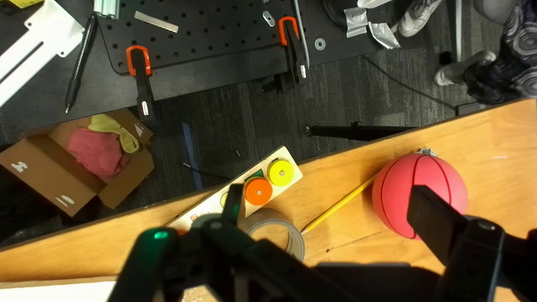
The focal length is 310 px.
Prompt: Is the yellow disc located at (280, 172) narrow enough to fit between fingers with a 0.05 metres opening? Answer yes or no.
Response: Yes.

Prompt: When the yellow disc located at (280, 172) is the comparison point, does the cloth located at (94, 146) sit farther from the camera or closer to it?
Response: Farther.

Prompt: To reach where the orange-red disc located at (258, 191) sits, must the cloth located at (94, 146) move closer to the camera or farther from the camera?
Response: Closer.

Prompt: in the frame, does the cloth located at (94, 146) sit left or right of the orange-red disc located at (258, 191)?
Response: Left.

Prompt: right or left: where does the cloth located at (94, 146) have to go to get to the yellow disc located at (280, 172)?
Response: Right.

